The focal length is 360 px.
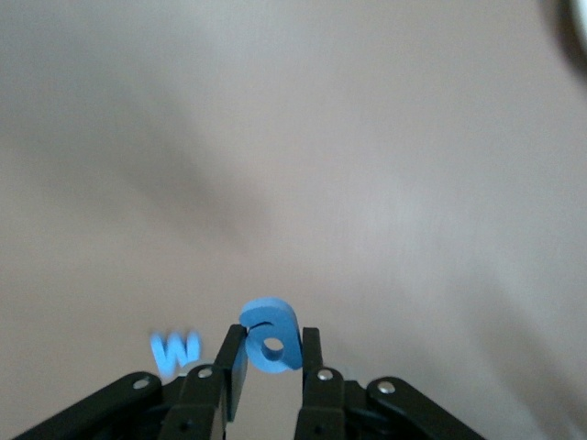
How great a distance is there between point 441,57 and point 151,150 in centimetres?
21.6

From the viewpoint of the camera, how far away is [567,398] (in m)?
0.31

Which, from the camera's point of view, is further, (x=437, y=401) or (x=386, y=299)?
(x=437, y=401)

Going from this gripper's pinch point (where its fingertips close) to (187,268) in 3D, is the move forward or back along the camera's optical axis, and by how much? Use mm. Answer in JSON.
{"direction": "forward", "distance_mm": 110}

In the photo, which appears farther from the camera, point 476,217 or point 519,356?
point 519,356

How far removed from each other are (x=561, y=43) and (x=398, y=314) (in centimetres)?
23.0

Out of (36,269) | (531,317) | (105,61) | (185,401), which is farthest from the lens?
(531,317)

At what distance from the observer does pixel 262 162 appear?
25.9cm

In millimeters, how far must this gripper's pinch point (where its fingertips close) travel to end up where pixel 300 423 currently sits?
79

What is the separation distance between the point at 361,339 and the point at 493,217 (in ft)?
0.47

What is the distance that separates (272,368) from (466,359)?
0.22 metres

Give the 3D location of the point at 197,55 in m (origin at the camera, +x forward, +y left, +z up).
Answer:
(0.241, 0.067, 0.115)

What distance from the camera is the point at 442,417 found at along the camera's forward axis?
0.10 meters

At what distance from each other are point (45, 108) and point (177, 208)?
11.2 cm

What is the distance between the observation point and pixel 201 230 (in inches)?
10.57

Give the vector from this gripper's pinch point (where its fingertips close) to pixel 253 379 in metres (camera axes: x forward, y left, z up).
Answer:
(0.134, 0.026, -0.068)

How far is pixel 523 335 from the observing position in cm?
29.8

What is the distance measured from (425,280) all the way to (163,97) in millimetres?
240

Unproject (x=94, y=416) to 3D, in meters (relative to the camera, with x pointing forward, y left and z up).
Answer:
(0.094, 0.054, -0.052)

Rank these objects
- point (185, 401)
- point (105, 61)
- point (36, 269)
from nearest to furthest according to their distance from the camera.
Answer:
point (185, 401)
point (105, 61)
point (36, 269)

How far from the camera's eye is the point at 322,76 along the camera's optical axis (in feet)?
0.81

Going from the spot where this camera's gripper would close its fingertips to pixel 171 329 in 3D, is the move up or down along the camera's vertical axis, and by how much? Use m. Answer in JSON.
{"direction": "down", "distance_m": 0.023}

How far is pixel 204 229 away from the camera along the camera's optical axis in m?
0.27

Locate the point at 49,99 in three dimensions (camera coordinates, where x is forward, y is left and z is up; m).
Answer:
(0.244, 0.172, 0.086)

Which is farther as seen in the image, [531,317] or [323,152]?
[531,317]

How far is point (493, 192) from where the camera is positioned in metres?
0.27

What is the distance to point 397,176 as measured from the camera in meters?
0.27
